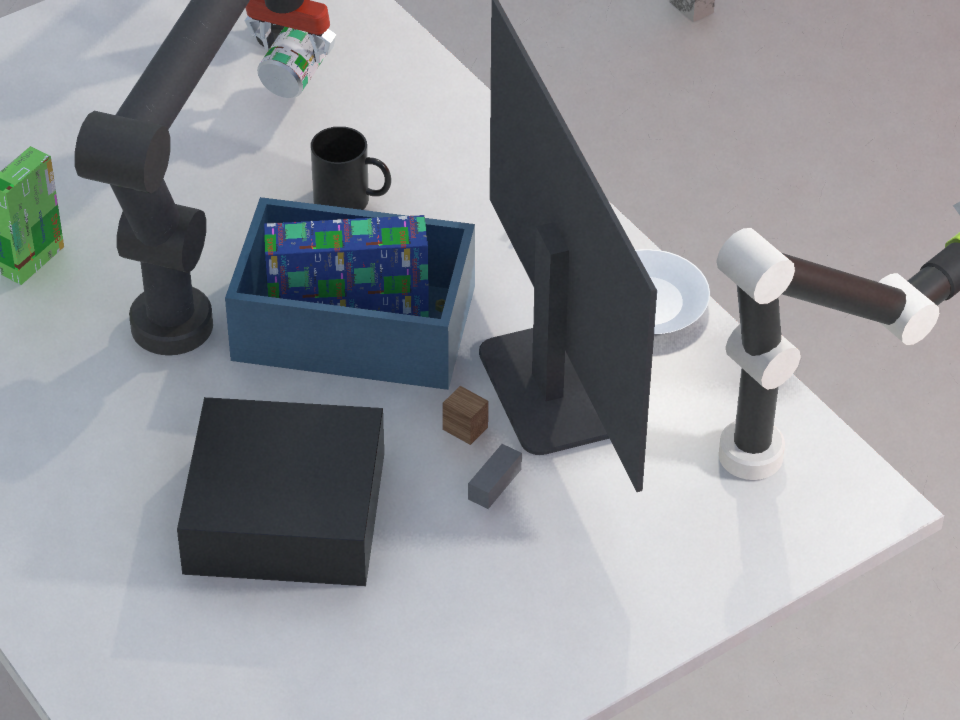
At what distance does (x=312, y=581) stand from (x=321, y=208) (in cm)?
57.3

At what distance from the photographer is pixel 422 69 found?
4.028 metres

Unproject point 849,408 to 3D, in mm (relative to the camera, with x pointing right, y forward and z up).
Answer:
(651, 4686, -85)

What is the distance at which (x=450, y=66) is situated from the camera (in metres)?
4.034

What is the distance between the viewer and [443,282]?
368.9 cm

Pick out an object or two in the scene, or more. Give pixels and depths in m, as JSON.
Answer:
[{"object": "block", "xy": [465, 415], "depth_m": 3.462}]

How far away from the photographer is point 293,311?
351.0 centimetres

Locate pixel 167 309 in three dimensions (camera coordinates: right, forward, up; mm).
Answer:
(-420, 3572, 68)

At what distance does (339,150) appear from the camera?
12.499 ft

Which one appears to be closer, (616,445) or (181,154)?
(616,445)

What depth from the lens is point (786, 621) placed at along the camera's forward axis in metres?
4.354

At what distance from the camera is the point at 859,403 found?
184.81 inches

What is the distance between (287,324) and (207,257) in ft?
0.870

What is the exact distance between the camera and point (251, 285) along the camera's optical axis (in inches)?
142.21

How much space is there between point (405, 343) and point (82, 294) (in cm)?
48.9

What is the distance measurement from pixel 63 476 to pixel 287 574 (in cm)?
34.8

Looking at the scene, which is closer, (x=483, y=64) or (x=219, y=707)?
(x=219, y=707)

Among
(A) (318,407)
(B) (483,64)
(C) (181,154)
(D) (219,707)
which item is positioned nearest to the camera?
(D) (219,707)
